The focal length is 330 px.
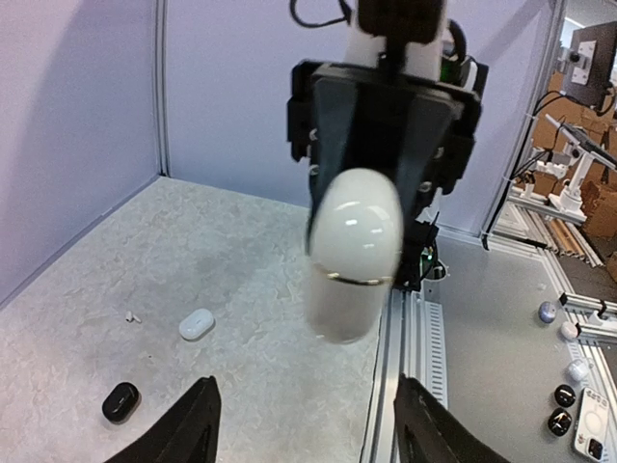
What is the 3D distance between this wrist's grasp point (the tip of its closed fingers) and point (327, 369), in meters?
0.437

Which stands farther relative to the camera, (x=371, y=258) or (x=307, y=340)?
(x=307, y=340)

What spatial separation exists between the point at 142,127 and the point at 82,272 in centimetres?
47.9

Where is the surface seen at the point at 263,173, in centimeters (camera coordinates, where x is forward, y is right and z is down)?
(95.2, -12.4, -15.8)

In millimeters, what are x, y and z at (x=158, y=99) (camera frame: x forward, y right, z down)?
(885, -450, -388)

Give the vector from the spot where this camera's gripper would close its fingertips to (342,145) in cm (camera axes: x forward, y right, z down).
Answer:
(3.8, 1.5, -8.6)

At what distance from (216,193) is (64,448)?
737mm

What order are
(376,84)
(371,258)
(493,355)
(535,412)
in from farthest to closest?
(493,355)
(535,412)
(376,84)
(371,258)

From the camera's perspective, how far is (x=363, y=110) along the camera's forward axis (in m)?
0.151

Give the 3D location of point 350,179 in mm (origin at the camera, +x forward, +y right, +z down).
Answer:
(93, 13, -14)

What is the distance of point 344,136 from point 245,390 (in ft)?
1.415

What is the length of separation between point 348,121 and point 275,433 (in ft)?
1.384

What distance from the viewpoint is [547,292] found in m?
0.694

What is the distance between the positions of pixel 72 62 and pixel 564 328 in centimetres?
125.7

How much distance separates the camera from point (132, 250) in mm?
663

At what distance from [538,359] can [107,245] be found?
971 millimetres

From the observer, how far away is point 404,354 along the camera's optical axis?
0.527m

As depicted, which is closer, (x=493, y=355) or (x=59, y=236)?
(x=493, y=355)

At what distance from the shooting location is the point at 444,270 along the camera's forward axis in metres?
0.730

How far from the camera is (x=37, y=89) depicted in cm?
46.8

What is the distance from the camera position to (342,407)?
0.435 metres

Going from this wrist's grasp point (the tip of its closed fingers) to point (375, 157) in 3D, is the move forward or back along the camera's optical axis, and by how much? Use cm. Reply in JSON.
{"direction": "forward", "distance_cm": 7.9}

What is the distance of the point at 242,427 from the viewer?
15.40 inches

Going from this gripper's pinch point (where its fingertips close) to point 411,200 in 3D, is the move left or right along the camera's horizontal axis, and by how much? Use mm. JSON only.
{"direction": "right", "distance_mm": 40}

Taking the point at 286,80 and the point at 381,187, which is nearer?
the point at 381,187

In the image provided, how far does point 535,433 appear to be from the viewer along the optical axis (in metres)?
0.383

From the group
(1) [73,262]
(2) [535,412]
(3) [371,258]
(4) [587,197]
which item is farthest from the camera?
(4) [587,197]
